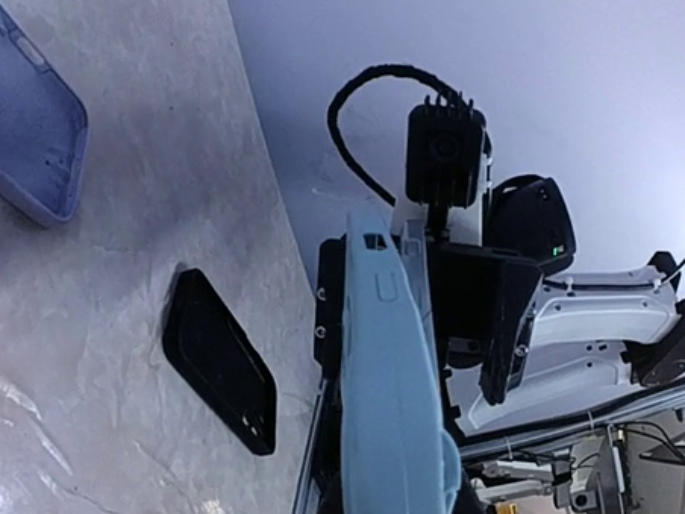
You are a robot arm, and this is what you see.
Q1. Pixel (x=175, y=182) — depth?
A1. About 37.4 centimeters

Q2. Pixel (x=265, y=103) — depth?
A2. About 69.6 centimeters

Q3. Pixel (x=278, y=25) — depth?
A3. About 65.8 centimeters

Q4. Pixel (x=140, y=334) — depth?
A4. About 28.9 centimeters

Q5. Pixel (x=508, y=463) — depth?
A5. About 133.7 centimeters

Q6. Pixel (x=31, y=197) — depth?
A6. About 20.5 centimeters

